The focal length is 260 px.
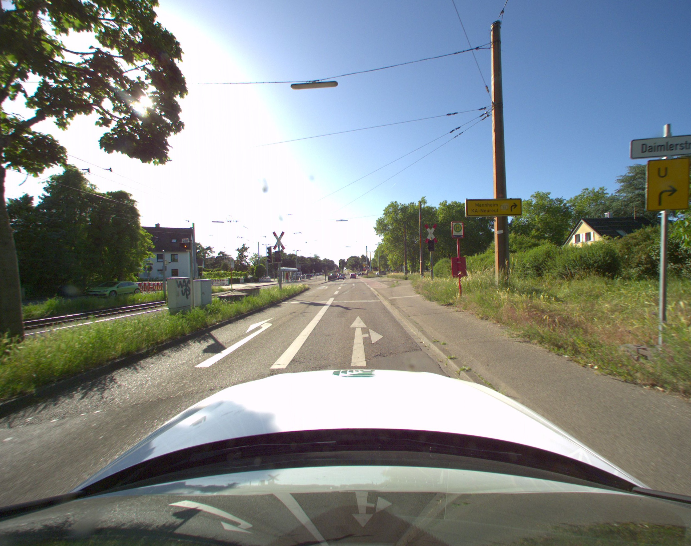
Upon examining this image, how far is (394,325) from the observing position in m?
7.37

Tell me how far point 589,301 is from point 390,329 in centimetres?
436

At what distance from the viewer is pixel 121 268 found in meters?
26.7

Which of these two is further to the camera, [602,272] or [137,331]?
[602,272]

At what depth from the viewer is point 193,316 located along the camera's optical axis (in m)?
6.89

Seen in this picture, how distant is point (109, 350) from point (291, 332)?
3434 millimetres

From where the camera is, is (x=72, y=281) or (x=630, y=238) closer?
(x=630, y=238)

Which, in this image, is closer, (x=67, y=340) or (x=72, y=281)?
(x=67, y=340)

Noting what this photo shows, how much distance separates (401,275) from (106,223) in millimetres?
40534

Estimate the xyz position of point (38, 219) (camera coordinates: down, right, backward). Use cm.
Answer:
(-437, -2646, -2194)

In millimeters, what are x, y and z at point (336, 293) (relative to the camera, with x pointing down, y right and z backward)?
(1588, -1023, -18814)

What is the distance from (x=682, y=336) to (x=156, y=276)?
5766cm

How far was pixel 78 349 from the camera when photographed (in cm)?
423

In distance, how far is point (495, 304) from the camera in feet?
21.4

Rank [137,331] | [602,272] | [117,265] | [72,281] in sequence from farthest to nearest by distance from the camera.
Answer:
[117,265] → [72,281] → [602,272] → [137,331]

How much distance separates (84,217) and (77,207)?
39.6 inches

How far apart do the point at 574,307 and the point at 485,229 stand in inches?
2678

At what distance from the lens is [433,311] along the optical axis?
8368 millimetres

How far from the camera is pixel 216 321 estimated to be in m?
7.78

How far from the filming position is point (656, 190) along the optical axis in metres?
3.23

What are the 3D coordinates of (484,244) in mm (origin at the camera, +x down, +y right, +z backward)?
(-6145, 30678, -59128)

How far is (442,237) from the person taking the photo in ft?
179

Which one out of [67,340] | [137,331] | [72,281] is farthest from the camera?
[72,281]
